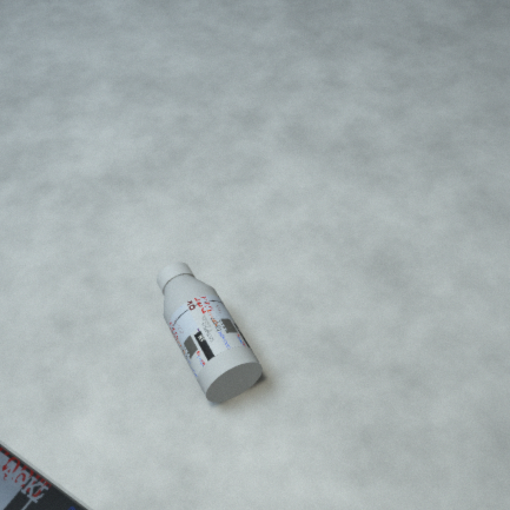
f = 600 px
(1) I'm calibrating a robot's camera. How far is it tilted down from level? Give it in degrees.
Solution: 52
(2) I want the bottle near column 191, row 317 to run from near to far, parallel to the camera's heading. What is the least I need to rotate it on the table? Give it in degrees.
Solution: 25
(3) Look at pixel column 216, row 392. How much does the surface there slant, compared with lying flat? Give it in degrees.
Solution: 90
